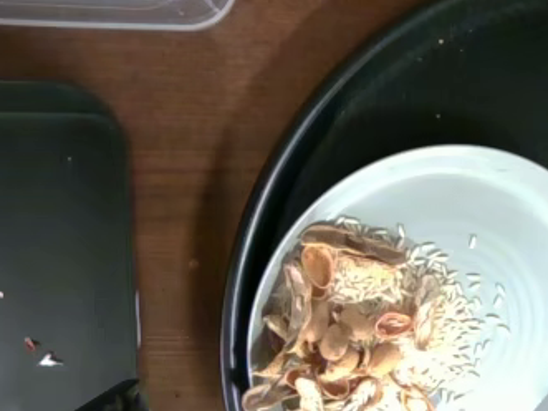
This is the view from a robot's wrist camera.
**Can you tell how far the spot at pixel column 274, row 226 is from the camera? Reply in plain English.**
The distance from the camera to the spot at pixel column 274, row 226 is 24.8 cm.

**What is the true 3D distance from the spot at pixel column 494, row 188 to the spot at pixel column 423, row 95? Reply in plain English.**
A straight line from the spot at pixel column 494, row 188 to the spot at pixel column 423, row 95 would be 5.7 cm long.

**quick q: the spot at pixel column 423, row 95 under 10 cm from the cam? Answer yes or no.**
no

